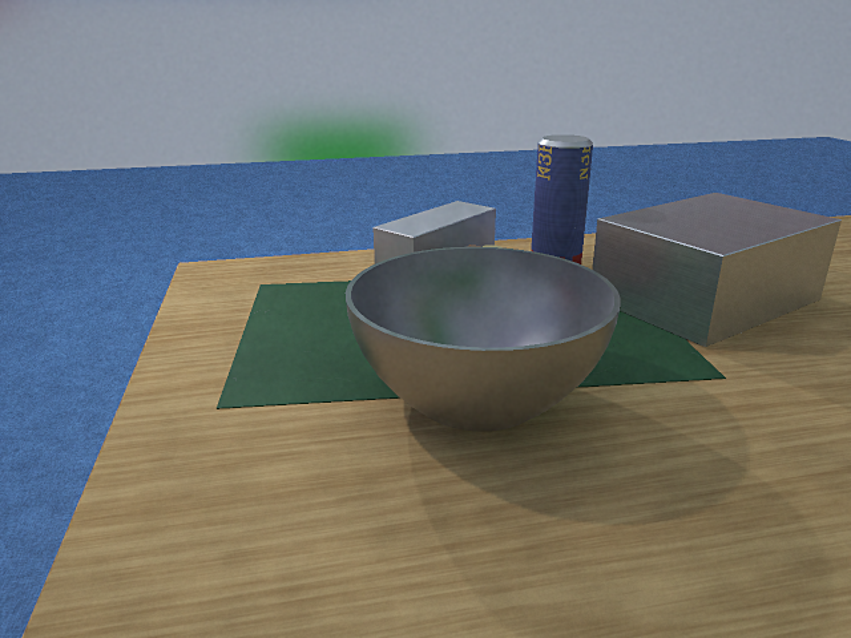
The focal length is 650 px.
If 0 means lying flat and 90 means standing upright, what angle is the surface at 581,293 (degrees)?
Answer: Roughly 78°
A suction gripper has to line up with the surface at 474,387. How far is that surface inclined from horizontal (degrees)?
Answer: Roughly 71°
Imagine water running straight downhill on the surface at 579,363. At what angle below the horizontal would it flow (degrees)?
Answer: Roughly 76°
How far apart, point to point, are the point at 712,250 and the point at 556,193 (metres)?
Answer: Roughly 0.178 m
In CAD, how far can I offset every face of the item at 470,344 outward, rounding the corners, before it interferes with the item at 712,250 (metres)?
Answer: Roughly 0.108 m
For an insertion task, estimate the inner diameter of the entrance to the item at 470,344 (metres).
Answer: Roughly 0.167 m
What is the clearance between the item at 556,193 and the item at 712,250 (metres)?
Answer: Roughly 0.053 m
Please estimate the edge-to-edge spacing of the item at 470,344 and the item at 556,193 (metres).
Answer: Roughly 0.165 m
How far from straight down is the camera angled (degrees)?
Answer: Roughly 66°
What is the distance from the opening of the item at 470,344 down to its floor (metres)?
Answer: Roughly 0.078 m
